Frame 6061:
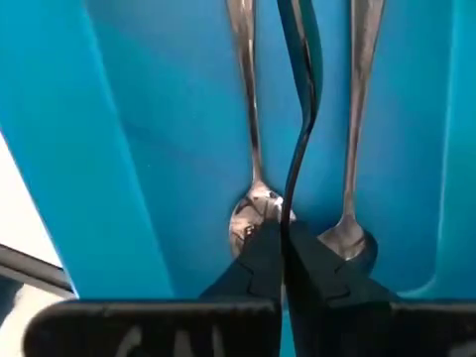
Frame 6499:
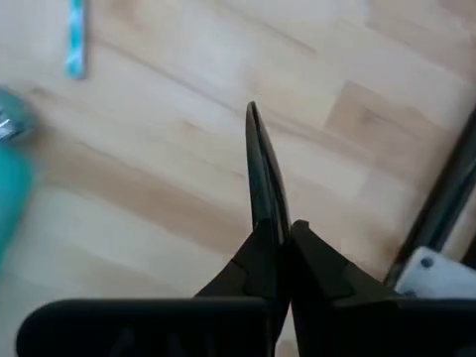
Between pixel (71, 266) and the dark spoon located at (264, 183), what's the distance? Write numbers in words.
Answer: Nine inches
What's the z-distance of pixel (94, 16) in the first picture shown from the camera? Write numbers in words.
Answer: Six inches
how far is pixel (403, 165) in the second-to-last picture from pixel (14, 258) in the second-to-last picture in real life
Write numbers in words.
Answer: Nine inches
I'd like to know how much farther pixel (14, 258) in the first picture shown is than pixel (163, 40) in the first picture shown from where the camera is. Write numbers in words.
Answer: Two inches
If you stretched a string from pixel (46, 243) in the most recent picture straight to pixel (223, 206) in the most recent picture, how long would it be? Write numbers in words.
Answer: Six inches
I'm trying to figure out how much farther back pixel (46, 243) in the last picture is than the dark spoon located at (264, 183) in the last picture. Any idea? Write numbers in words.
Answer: Six inches
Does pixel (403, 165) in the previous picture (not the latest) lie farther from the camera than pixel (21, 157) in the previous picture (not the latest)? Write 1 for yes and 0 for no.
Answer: 1
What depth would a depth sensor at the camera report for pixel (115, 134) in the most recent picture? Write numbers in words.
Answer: Ten inches
